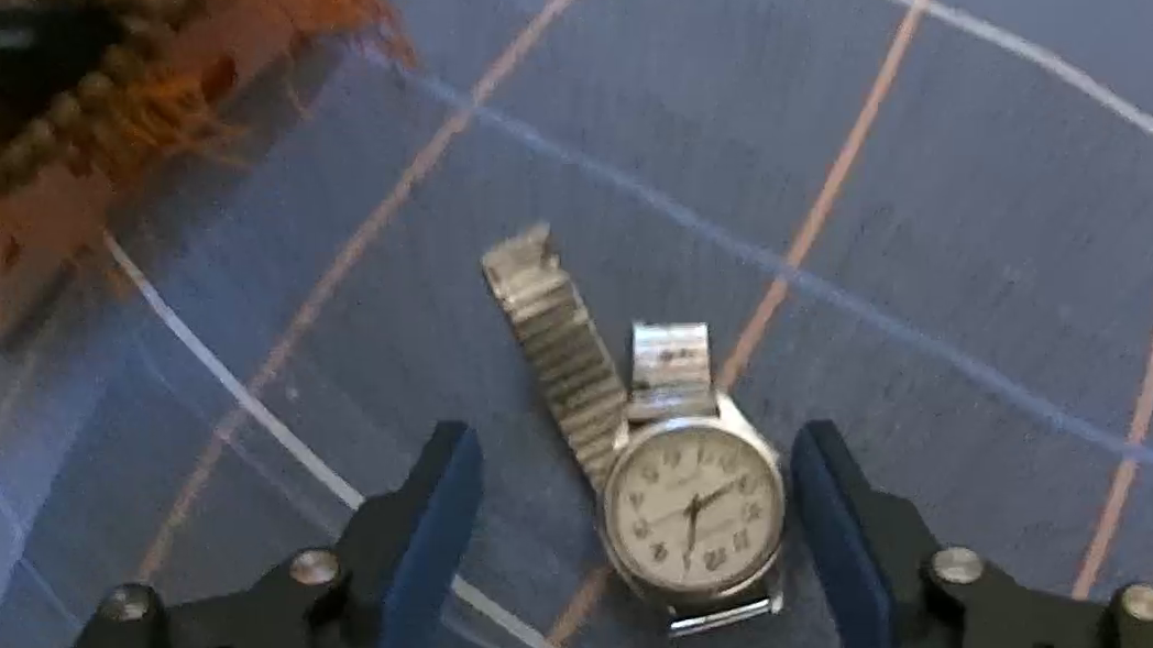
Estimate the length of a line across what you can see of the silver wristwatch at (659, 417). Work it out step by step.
Physical span ~ 3.0 cm
Opposite edges: (574, 455), (719, 391)
Span in pixels = sqrt((719 - 574)**2 + (455 - 391)**2) = 158 px
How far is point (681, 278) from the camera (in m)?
0.143
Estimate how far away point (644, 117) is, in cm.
16.1
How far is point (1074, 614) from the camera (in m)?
0.063
